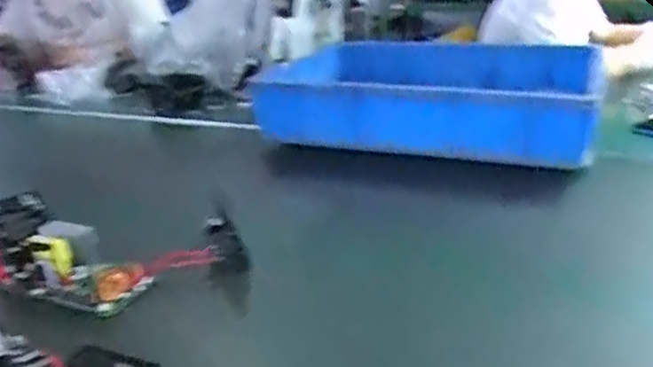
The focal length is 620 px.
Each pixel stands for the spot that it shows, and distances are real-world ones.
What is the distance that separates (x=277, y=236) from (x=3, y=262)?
449 millimetres

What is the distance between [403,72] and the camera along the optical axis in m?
1.335

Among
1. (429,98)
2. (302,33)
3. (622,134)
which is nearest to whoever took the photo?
(429,98)

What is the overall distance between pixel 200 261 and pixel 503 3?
107.9 cm

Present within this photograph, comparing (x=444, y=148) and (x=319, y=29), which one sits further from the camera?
(x=319, y=29)

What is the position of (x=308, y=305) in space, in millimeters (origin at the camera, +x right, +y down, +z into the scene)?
(-33, 221, 1120)

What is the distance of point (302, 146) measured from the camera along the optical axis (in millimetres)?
1111

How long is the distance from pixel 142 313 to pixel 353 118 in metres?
0.485

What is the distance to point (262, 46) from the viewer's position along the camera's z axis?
58.64 inches

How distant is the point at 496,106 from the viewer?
96.7 centimetres

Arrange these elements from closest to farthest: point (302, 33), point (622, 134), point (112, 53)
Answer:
1. point (622, 134)
2. point (112, 53)
3. point (302, 33)

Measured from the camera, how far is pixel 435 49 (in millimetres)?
1296

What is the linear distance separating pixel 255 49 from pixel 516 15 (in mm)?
629

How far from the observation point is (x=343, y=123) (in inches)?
42.30

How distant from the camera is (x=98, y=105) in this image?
5.520 feet

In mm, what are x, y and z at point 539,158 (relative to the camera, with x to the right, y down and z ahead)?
(343, -41, 997)

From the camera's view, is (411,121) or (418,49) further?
(418,49)

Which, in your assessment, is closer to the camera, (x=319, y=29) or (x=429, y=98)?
(x=429, y=98)

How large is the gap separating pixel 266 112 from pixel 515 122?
17.05 inches

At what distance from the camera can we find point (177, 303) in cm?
79.2

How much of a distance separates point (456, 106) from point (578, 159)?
0.212m

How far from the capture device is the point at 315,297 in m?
1.158

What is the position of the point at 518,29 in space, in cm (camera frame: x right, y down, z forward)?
(46.0, -36.8, 148.3)
